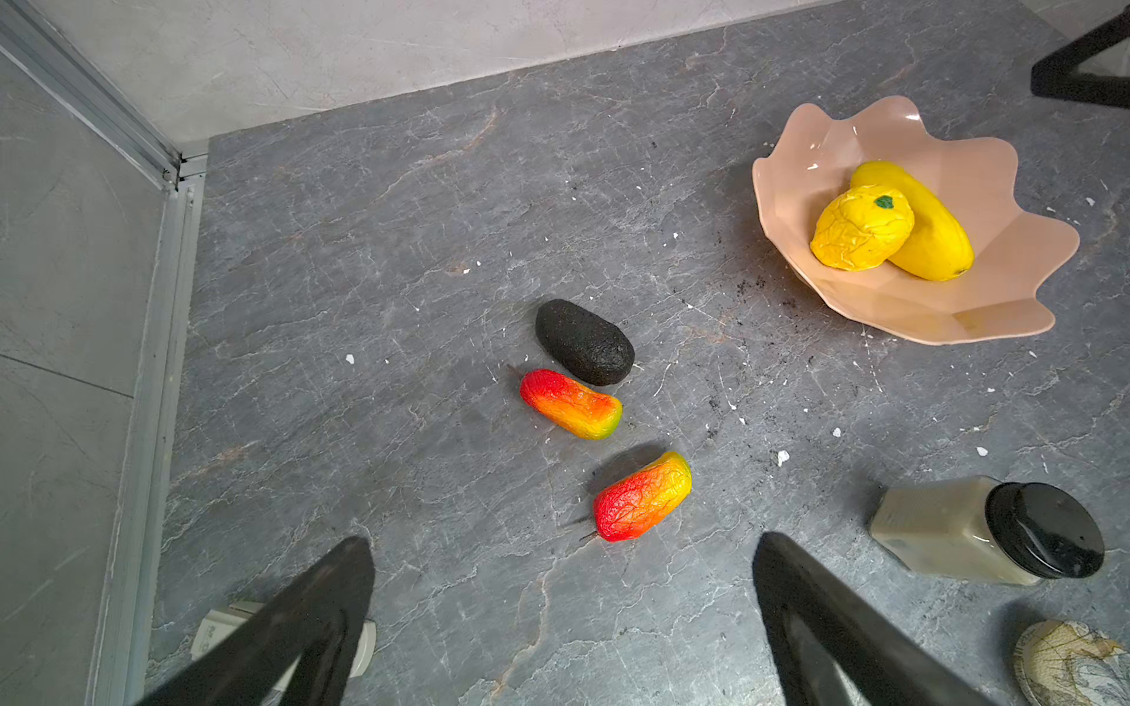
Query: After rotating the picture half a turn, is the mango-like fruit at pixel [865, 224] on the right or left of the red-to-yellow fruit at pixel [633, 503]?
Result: Left.
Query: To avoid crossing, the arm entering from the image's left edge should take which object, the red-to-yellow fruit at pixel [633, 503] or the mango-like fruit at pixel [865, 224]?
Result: The red-to-yellow fruit.
